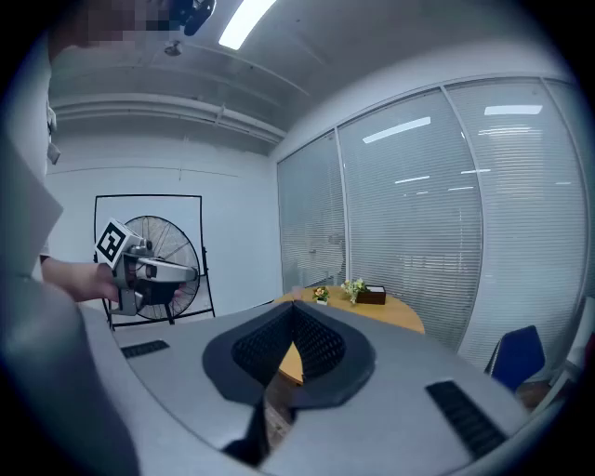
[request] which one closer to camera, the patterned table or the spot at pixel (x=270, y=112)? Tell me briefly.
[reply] I can't see the patterned table here.
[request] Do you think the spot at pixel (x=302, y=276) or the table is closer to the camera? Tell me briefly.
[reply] The table is in front.
